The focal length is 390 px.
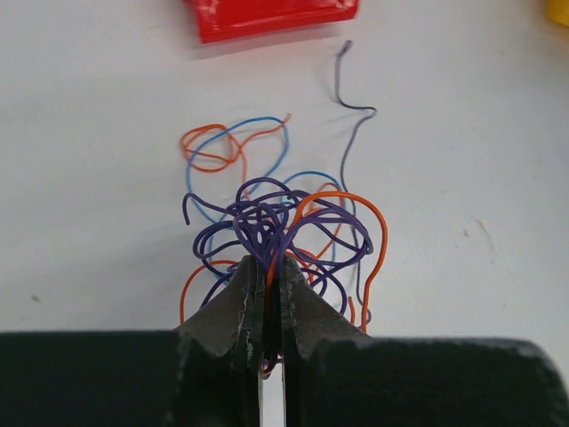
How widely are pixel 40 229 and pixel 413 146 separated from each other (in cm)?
27.1

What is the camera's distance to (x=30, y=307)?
0.754ft

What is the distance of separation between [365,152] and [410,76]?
0.080m

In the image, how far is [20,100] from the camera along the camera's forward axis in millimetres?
255

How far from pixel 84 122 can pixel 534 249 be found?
34.8cm

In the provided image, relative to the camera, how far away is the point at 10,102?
0.831 feet

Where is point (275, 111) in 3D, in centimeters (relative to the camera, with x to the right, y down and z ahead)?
(-0.7, -7.5, 28.8)

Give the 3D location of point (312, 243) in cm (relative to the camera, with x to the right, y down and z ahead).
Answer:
(1.9, 2.0, 26.5)

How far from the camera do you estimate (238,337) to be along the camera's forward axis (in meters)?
0.073

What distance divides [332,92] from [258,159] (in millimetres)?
82

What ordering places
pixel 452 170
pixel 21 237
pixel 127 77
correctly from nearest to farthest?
pixel 21 237, pixel 127 77, pixel 452 170

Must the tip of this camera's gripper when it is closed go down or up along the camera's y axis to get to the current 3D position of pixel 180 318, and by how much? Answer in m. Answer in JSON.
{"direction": "down", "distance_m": 0.047}

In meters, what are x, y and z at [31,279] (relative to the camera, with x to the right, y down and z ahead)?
(-0.156, 0.041, 0.233)

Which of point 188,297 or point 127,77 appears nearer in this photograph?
point 188,297

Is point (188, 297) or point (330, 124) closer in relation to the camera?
point (188, 297)

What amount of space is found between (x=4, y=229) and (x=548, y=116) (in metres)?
0.426

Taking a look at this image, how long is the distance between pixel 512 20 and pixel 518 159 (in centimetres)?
13.4

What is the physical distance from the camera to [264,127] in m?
0.283

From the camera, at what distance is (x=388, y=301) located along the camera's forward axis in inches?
10.76

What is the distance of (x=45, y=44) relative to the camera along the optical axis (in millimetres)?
266

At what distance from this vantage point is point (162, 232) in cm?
25.4

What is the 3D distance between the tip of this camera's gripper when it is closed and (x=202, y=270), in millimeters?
117

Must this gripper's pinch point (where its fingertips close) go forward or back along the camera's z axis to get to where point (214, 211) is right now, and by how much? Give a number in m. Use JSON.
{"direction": "forward", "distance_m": 0.114}

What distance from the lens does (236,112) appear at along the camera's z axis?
28.2 cm

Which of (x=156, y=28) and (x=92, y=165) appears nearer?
(x=92, y=165)

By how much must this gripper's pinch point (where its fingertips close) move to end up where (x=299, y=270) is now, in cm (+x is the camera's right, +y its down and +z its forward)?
(0.9, -0.2, -2.6)

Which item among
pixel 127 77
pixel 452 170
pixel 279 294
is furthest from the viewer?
pixel 452 170
